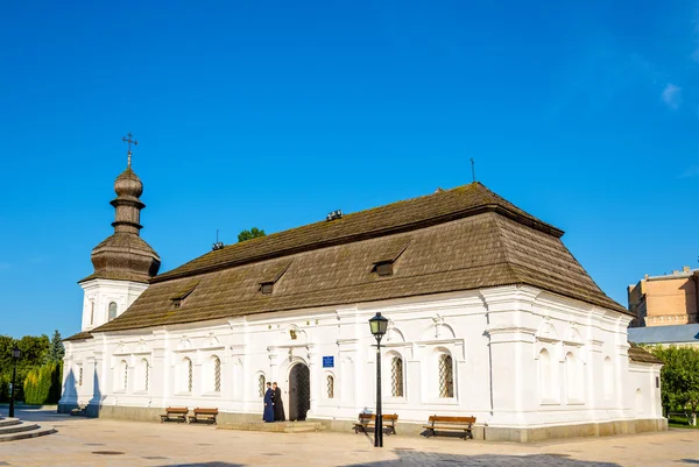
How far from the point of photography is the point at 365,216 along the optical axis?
31062 millimetres

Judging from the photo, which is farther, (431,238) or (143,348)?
(143,348)

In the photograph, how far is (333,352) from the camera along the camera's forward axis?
1043 inches

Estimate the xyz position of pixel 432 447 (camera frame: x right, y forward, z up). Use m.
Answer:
(2.15, 19.16, -5.52)

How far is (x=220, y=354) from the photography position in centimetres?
3098

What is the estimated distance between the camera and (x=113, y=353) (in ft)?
121

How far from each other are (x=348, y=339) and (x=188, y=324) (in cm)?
949

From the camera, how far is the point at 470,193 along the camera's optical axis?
2689 centimetres

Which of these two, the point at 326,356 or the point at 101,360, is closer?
the point at 326,356

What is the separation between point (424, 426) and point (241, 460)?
893 centimetres

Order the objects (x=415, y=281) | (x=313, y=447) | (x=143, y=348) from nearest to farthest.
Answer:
(x=313, y=447) < (x=415, y=281) < (x=143, y=348)

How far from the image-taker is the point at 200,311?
105 ft

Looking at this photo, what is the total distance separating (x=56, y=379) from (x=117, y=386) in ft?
77.2

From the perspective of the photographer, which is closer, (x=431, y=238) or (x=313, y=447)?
(x=313, y=447)

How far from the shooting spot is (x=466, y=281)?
74.7 ft

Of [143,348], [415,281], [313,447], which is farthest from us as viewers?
[143,348]

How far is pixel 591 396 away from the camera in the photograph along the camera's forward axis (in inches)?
979

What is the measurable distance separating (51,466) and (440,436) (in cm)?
1242

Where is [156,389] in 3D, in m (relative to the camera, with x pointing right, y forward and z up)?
(-8.78, 33.84, -7.11)

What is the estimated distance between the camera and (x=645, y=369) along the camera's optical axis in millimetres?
30078

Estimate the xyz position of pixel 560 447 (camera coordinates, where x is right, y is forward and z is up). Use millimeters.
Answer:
(5497, 19328, -5573)

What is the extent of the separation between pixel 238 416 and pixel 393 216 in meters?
9.94

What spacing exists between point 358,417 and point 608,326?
32.3 feet
